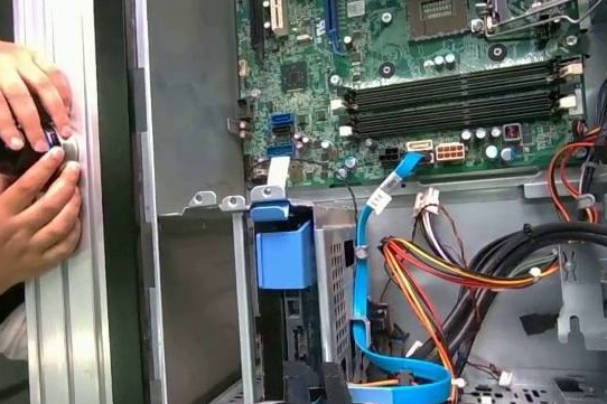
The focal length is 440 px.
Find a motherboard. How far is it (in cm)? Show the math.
Location: (385, 47)
Opposite edges: (239, 61), (581, 61)
Size in the image = 581 - 239 = 342 px
True size ≈ 24.1 cm
Depth = focal length × true size / size in the image = 440 × 24.1 / 342 = 31.0 cm
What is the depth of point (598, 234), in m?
0.22
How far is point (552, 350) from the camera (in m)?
0.30
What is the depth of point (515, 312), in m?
0.31
